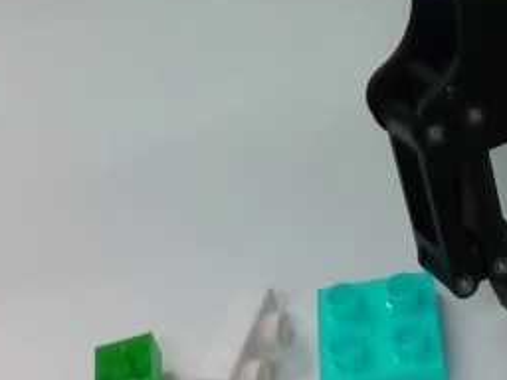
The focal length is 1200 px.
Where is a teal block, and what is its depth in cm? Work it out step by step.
Location: (383, 349)
Edge pixels: (318, 348), (440, 327)
Size in the image = √((440 - 318)² + (348 - 327)²) = 124 px
True size ≈ 3.1 cm
Distance from the camera = focal length · true size / size in the image = 1200 · 3.1 / 124 = 30.0 cm
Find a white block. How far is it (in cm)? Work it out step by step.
Location: (240, 365)
Edge pixels: (216, 341), (275, 369)
Size in the image = √((275 - 216)² + (369 - 341)²) = 65 px
True size ≈ 1.7 cm
Distance from the camera = focal length · true size / size in the image = 1200 · 1.7 / 65 = 31.4 cm
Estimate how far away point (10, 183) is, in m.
0.406
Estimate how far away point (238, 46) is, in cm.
43.8
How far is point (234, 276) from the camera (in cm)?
34.9
